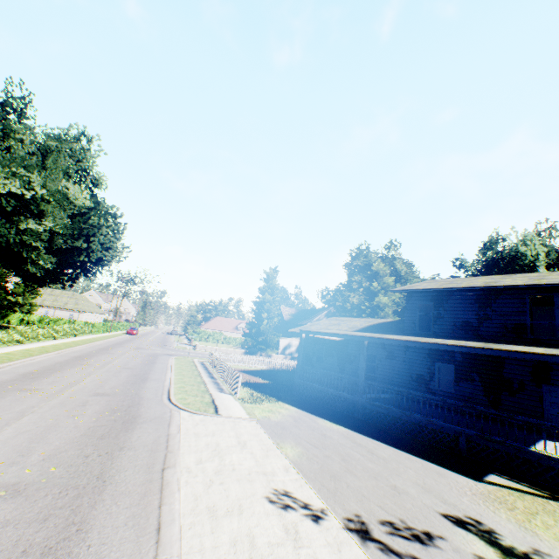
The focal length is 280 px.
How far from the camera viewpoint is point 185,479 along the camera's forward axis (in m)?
6.66

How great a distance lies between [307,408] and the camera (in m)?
15.7

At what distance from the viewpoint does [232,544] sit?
481 centimetres

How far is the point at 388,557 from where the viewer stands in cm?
510

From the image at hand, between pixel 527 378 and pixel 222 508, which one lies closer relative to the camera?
pixel 222 508

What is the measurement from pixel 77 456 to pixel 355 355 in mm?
18501

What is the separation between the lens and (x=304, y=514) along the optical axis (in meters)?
5.96

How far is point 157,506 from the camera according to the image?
5.58 meters

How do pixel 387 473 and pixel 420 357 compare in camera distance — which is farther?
pixel 420 357

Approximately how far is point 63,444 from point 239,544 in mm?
5859

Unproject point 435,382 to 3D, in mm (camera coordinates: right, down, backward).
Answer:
(9587, 6311, -17188)

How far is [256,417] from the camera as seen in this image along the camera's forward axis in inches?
492

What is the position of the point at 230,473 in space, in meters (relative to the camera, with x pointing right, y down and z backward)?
(-1.26, 4.95, -7.12)

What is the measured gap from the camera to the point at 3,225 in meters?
18.8

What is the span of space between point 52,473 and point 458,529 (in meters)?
9.13

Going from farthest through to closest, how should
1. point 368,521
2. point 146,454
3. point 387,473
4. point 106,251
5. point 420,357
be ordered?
point 106,251 > point 420,357 > point 387,473 > point 146,454 > point 368,521

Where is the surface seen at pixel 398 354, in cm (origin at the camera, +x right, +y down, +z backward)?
(823, 516, -1930)

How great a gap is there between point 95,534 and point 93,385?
11.4 metres

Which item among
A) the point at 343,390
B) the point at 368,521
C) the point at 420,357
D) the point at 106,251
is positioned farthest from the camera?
the point at 106,251

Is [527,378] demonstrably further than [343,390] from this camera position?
No

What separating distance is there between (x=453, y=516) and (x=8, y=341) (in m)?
29.4

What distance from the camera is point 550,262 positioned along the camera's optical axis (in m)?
49.7

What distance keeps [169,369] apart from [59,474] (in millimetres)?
17112
